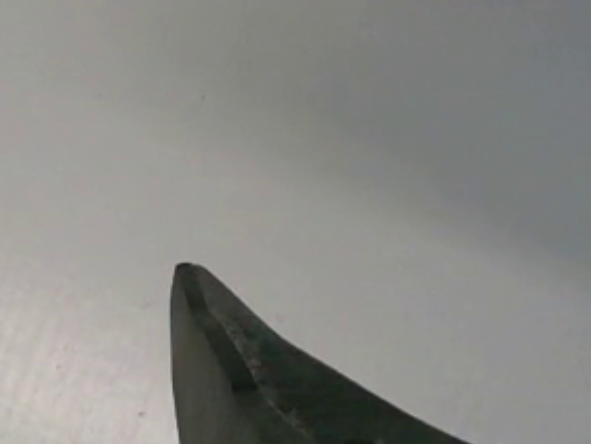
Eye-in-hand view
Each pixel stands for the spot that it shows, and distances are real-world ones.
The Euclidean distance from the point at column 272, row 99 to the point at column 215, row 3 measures 0.025m.
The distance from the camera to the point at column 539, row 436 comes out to 0.207m.
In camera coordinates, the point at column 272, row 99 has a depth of 0.204m.
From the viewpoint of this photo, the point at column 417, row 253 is 0.204m away.
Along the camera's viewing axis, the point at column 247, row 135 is 0.206m out.
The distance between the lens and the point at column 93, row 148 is 0.211m.
